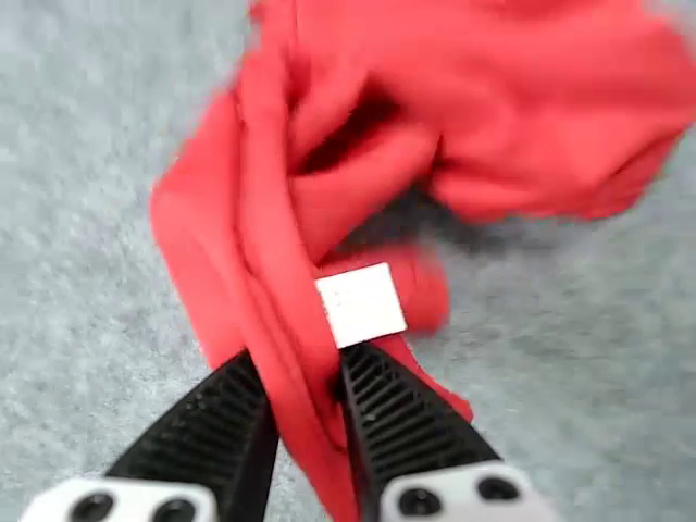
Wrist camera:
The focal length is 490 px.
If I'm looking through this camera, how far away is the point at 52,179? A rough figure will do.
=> ~9 inches
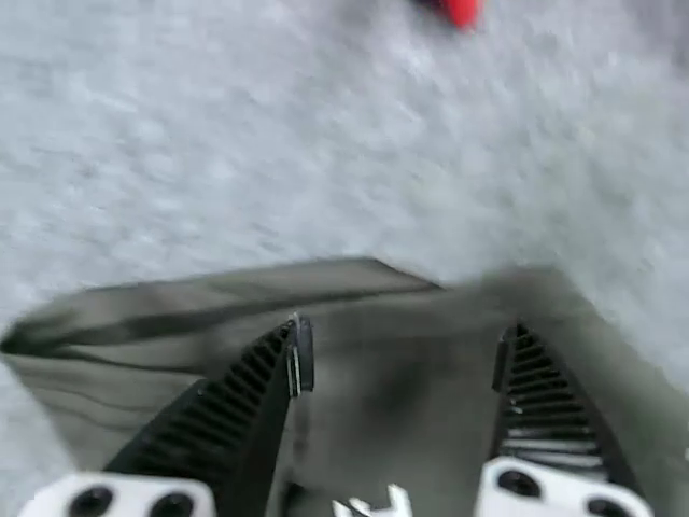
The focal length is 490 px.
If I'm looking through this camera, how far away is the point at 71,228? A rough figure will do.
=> ~6 inches
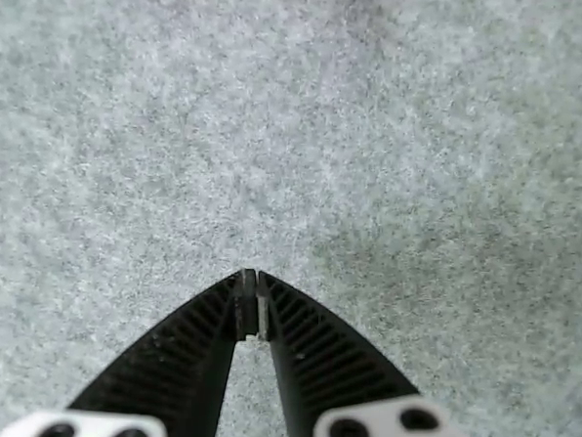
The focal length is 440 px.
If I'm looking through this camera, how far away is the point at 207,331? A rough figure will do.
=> ~4 inches
